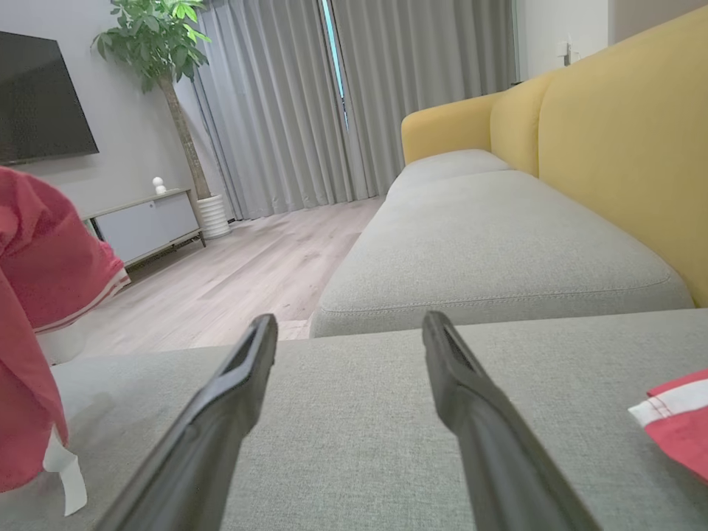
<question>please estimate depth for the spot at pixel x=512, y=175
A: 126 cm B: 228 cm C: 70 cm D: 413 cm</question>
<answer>A</answer>
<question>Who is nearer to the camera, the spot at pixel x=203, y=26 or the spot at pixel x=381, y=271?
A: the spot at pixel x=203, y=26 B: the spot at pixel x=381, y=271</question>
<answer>B</answer>
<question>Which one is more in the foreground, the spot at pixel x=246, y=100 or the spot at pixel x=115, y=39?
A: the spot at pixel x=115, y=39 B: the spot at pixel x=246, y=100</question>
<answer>A</answer>
